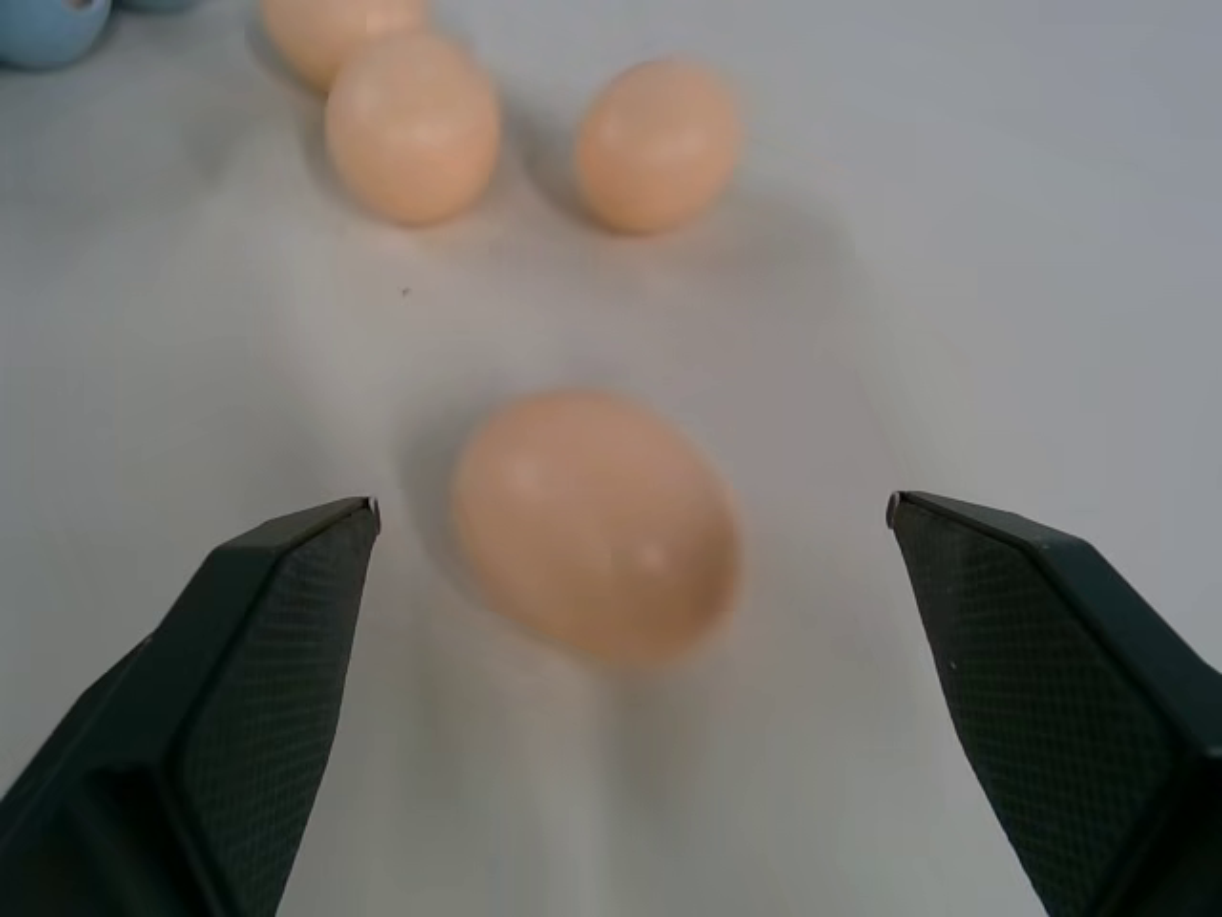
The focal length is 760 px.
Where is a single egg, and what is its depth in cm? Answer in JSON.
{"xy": [596, 522], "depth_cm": 10.4}
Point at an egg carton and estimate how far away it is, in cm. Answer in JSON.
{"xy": [48, 29], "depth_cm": 16.8}
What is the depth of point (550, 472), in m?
0.106
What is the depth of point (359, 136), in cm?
14.5
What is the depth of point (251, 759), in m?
0.066
